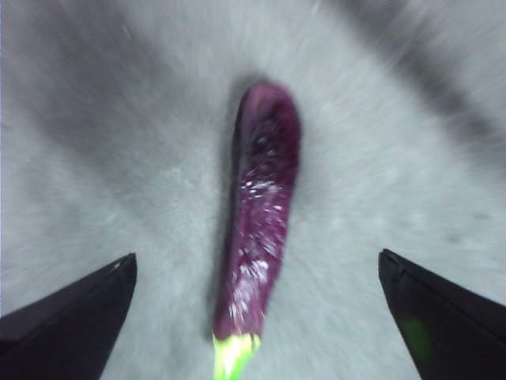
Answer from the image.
Tell me the horizontal and vertical moves to align the end effector with the eggplant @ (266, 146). A rough figure will do. Tell me briefly.
Answer:
About 0 in to the right and 1 in up.
Report the distance the eggplant lies ahead of the fingertips along the gripper's heading. A rough figure will do. Tell me briefly.
Answer:
The eggplant is 3 in ahead.
